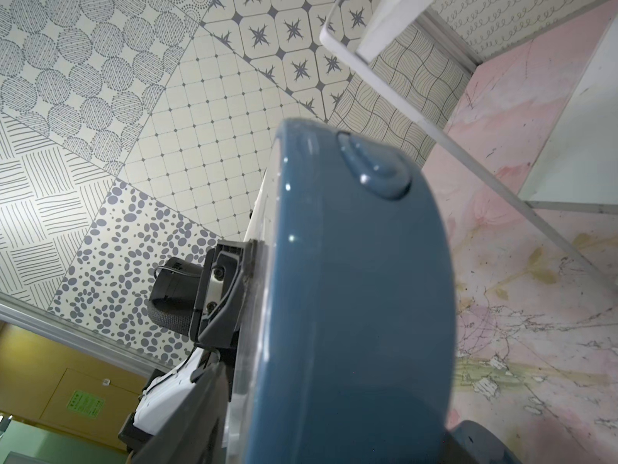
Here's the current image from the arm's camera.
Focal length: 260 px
**Find the depth of pixel x=197, y=361.
a: 55.1cm b: 31.3cm c: 17.7cm**
b

**Report the depth value at pixel x=37, y=34.
a: 90.7cm b: 64.6cm c: 127.2cm d: 46.1cm**
d

**closer to camera: pixel x=534, y=410 or pixel x=126, y=186?
a: pixel x=126, y=186 b: pixel x=534, y=410**
b

**Compute the depth difference, pixel x=177, y=80 minus pixel x=173, y=280.
a: 14.5cm b: 29.1cm**
b

